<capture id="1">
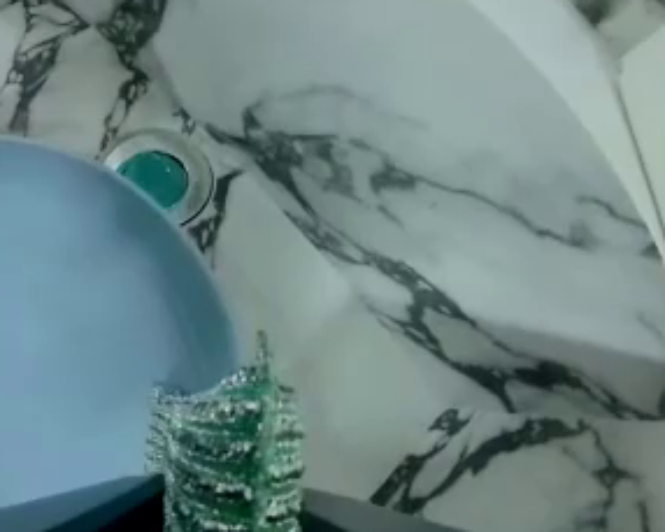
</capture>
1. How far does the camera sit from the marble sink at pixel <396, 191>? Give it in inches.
Roughly 5.1 inches.
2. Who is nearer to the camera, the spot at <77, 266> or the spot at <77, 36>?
The spot at <77, 266>.
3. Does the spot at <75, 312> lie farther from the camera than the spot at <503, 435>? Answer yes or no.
No.
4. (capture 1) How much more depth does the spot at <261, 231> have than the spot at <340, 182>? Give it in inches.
Roughly 1.3 inches.
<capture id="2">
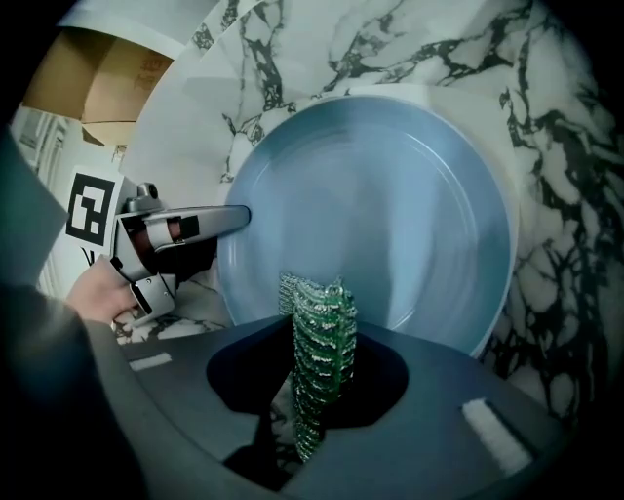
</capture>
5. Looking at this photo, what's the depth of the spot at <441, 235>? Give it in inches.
Roughly 3.2 inches.
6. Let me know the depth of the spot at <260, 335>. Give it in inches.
Roughly 2.7 inches.
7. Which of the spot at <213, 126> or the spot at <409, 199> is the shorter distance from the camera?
The spot at <409, 199>.
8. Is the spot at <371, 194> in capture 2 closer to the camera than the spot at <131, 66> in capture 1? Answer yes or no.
Yes.
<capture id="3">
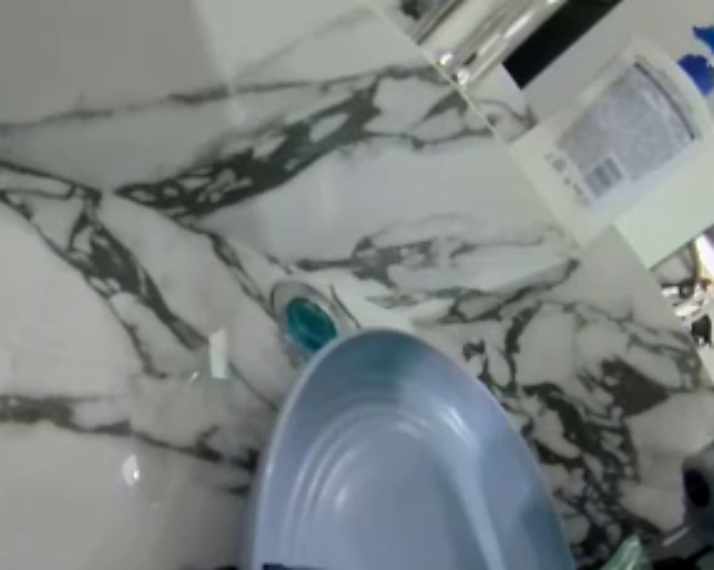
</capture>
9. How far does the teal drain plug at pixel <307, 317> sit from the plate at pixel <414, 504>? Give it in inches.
Roughly 4.5 inches.
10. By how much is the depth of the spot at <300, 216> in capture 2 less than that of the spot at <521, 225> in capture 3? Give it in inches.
4.8 inches.
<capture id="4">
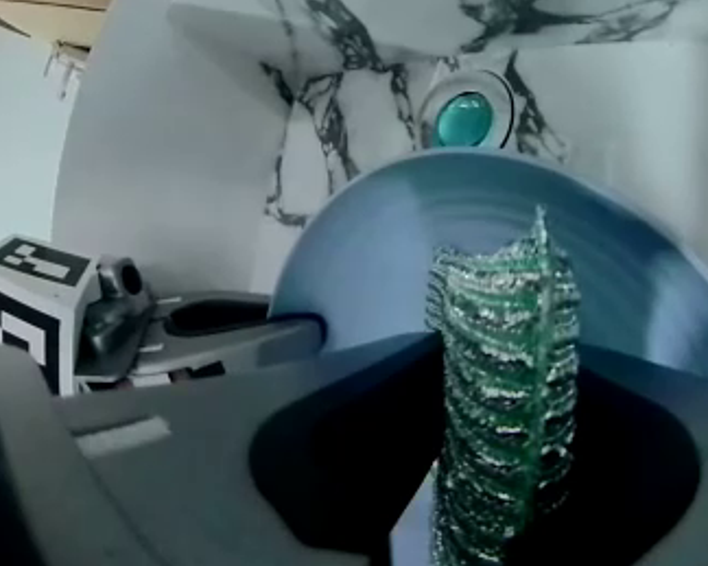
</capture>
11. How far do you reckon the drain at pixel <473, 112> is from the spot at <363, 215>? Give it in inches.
Roughly 3.1 inches.
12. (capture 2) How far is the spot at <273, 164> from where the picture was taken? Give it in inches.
Roughly 5.9 inches.
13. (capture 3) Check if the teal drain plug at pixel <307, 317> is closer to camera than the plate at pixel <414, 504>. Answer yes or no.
No.
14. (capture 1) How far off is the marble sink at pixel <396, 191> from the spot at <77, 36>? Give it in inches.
Roughly 8.7 inches.
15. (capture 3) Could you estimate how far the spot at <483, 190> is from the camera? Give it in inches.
Roughly 9.1 inches.
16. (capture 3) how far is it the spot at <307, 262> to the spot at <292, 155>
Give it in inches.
Roughly 2.9 inches.
